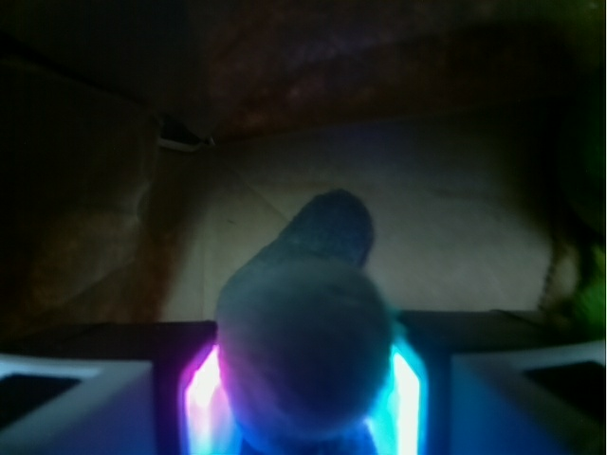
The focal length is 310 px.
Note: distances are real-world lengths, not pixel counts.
The distance of point (487, 164) from point (497, 21) is about 33 mm.
The picture puts point (443, 123) at a depth of 72 mm.
Point (497, 21) has a depth from the camera of 64 mm.
Point (384, 118) has a depth from the camera of 76 mm.
From the viewpoint of this photo, point (518, 200) is 66 mm away.
